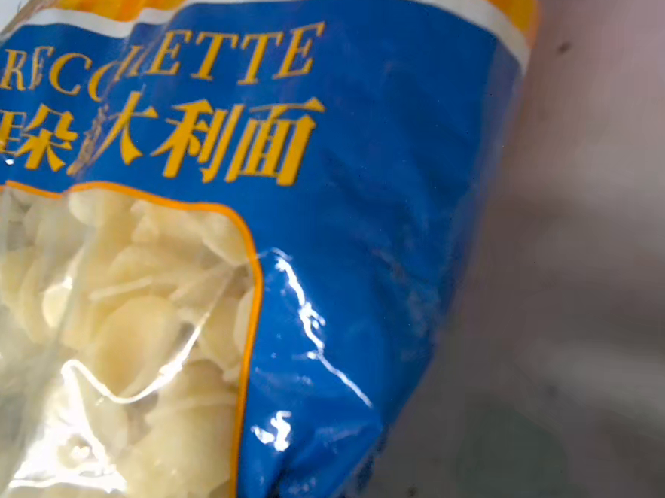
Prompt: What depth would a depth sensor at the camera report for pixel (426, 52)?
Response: 11.3 centimetres

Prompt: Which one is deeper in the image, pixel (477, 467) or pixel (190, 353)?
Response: pixel (477, 467)

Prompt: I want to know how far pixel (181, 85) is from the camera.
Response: 12.8 centimetres

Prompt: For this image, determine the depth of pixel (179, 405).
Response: 10.2 centimetres

